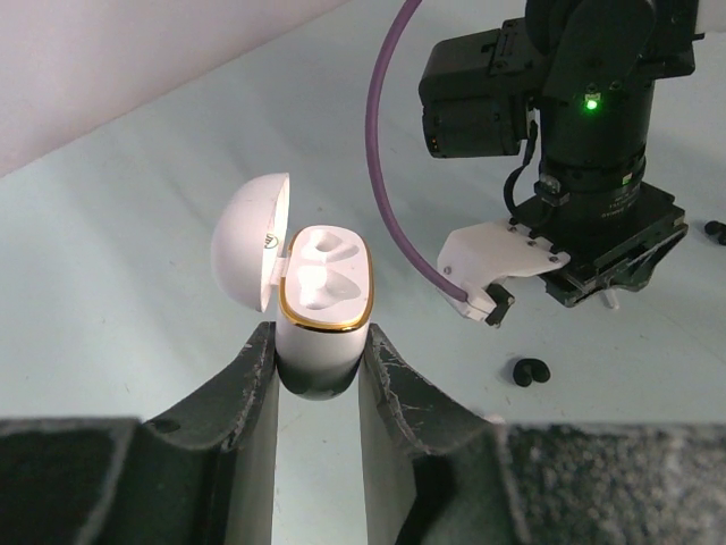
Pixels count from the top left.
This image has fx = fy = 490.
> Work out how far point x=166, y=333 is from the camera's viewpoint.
39.8 cm
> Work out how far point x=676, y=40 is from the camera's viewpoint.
21.8 cm
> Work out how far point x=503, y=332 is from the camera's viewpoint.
40.6 cm
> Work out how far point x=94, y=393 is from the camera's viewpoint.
37.0 cm
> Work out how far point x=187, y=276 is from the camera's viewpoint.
42.6 cm
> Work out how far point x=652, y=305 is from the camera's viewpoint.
42.2 cm
